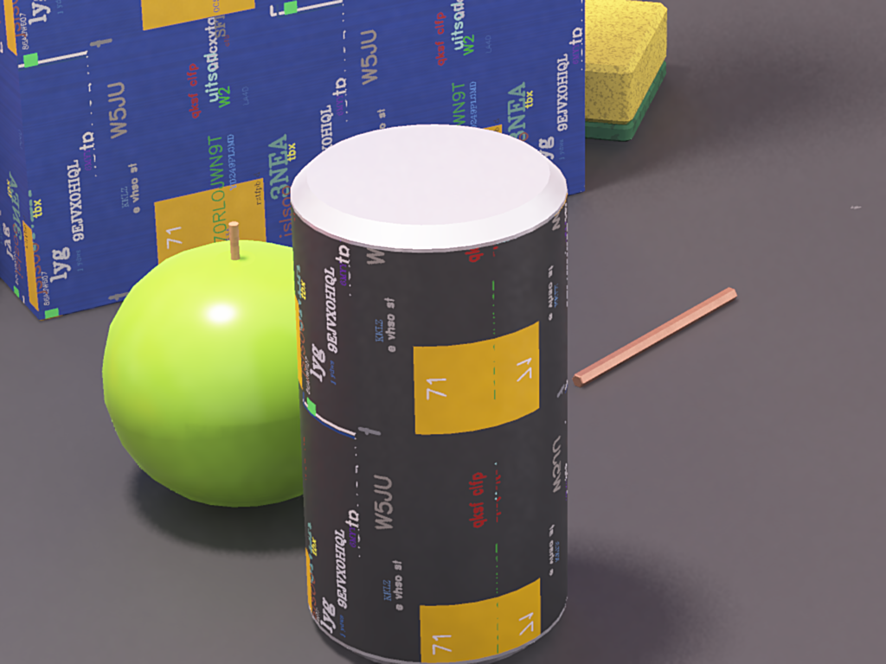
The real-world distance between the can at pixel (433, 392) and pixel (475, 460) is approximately 2cm.
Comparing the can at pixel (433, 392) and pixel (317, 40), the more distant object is pixel (317, 40).
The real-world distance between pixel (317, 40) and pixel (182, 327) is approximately 17cm.
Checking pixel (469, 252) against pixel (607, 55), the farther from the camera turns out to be pixel (607, 55).
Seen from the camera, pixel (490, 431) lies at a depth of 77cm.
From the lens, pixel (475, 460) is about 77cm away.
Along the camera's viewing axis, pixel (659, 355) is 94cm out.
